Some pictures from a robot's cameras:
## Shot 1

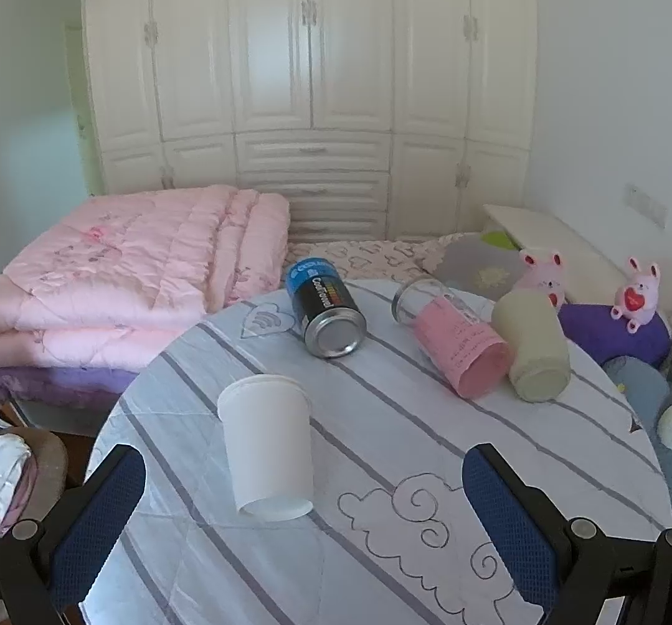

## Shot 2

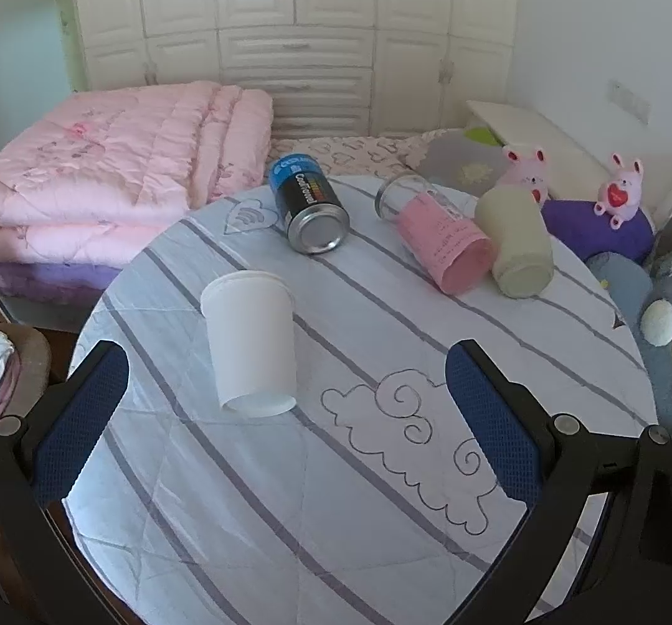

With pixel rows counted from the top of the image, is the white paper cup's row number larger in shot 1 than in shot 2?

yes

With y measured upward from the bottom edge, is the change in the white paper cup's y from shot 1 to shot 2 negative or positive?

positive

